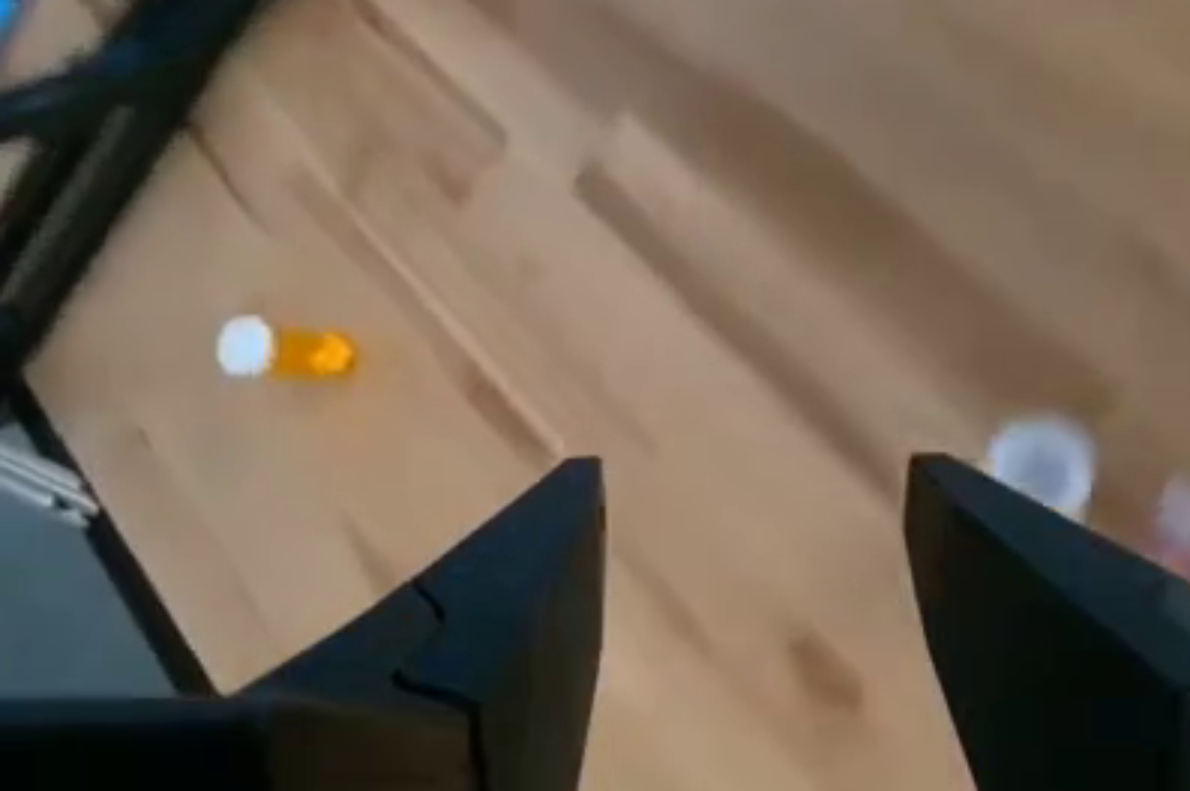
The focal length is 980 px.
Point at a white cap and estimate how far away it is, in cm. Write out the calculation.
Location: (1041, 456)
Edge pixels: (1000, 432), (1093, 481)
Span in pixels = sqrt((1093 - 1000)^2 + (481 - 432)^2) = 105 px
Real span ≈ 3.0 cm
Depth = focal length * real span / span in pixels = 980 * 3.0 / 105 = 28.0 cm
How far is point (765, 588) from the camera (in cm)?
38.5
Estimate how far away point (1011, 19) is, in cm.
36.9
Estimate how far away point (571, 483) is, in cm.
9.8
